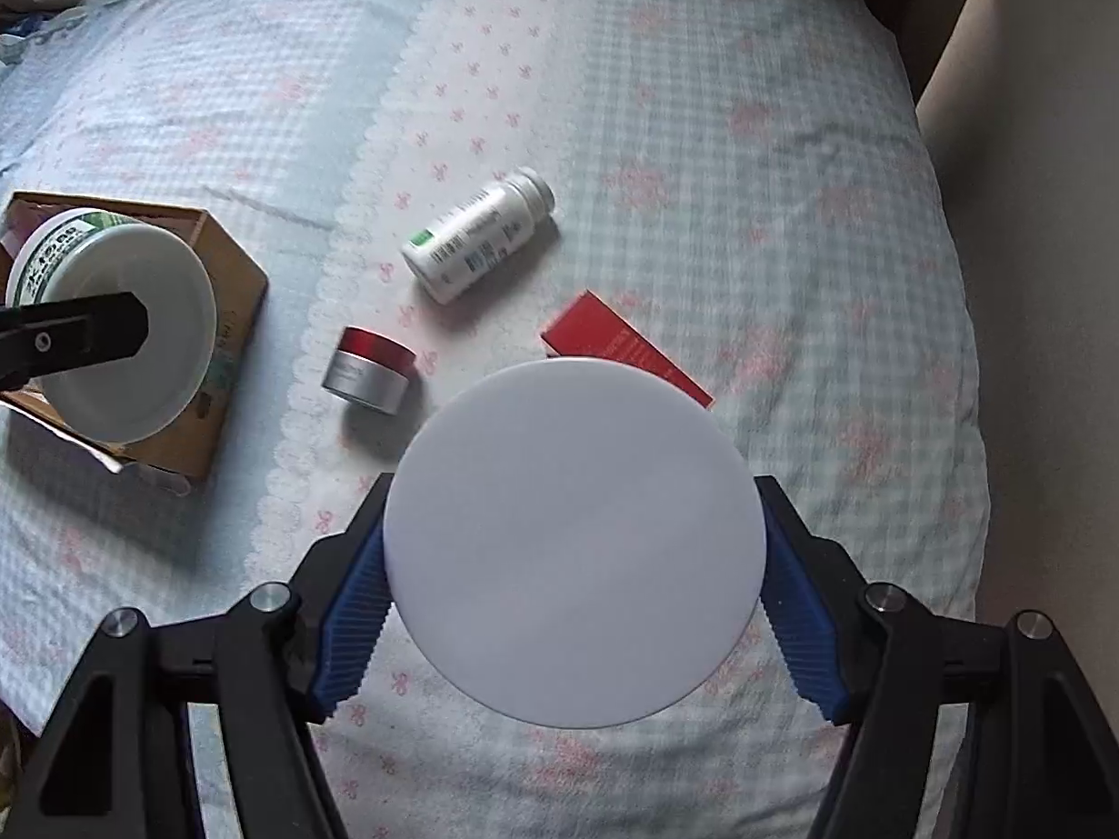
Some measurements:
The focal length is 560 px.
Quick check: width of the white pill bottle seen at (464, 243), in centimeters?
It measures about 4 cm.
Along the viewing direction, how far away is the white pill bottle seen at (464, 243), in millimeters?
The depth is 343 mm.
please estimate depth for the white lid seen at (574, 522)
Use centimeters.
Depth: 9 cm.
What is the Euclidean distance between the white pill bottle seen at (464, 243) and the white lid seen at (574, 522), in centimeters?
That's roughly 28 cm.
